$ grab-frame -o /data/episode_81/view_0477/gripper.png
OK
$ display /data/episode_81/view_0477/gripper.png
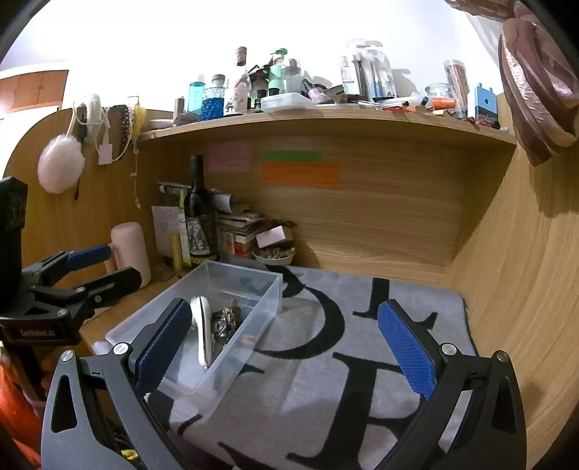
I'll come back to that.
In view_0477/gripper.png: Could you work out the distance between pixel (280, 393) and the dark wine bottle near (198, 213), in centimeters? 38.3
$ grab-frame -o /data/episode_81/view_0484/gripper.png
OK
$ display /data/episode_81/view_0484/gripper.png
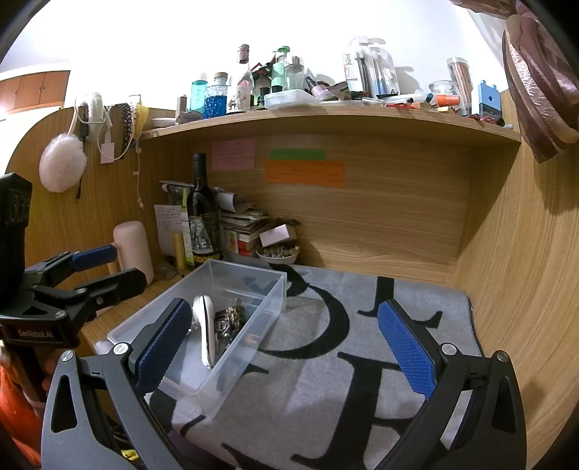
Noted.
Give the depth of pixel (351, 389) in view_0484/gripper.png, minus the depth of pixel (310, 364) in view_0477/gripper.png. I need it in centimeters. -5.1
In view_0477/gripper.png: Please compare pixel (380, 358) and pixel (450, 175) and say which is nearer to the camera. pixel (380, 358)
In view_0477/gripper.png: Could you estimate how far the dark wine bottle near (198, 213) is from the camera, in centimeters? 46.0
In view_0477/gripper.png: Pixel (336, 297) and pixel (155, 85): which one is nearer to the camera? pixel (336, 297)
